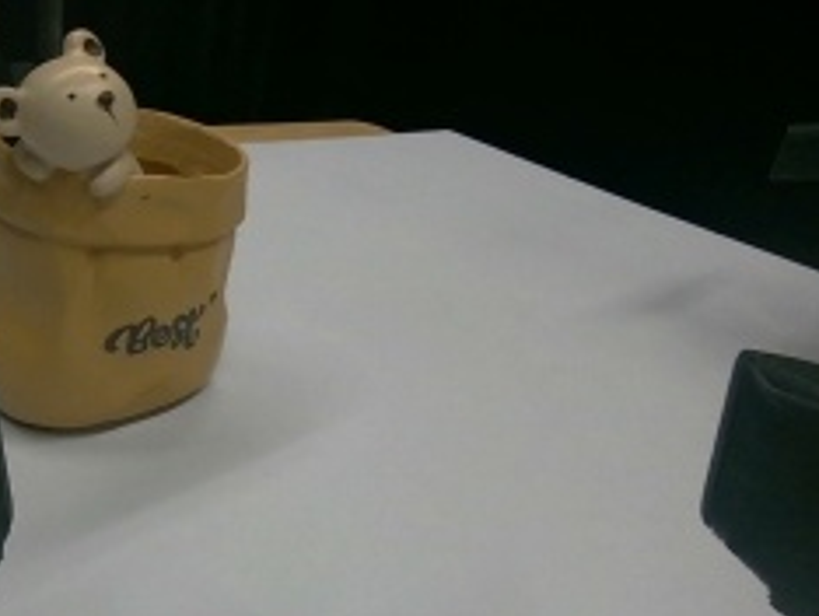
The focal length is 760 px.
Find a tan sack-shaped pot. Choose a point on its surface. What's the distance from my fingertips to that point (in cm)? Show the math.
Where the fingertips would meet: pixel (372, 426), depth ≈ 11.2 cm
Tan sack-shaped pot: pixel (96, 285), depth ≈ 20.1 cm
Ahead = object depth - fingertip depth = 20.1 - 11.2 = 8.9 cm
Right of the fingertips ≈ -6.5 cm
Down from the fingertips ≈ -3.6 cm
Distance = √(ahead² + right² + down²) = √(8.9² + (-6.5)² + (-3.6)²) = 11.6 cm
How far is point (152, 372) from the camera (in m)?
0.226
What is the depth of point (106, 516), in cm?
20.1
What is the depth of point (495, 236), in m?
0.473
